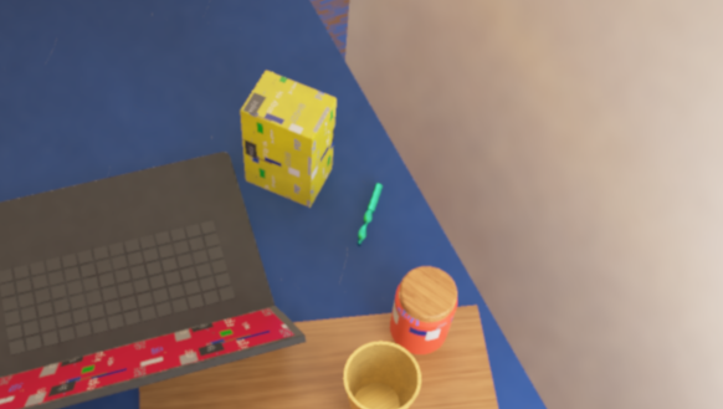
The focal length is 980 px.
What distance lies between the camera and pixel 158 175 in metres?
1.252

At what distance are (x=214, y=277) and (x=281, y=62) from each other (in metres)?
0.349

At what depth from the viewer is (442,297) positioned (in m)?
1.083

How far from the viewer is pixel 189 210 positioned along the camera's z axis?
1.228m

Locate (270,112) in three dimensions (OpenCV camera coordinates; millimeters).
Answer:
(-106, -106, 1140)

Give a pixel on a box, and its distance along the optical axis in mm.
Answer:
(288, 137), 1142 mm

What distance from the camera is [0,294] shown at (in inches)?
45.45

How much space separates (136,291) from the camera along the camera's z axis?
1166mm

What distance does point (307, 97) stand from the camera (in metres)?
1.154

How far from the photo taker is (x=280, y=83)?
3.813 feet

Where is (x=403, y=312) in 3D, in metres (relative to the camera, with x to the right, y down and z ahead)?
(0.046, 0.120, 1.091)

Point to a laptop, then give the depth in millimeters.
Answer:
[109, 290], 1165 millimeters

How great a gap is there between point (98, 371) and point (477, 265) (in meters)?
1.036

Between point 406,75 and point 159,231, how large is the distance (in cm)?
82.7

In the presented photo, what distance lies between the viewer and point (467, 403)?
1132 mm

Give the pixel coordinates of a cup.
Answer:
(380, 383)
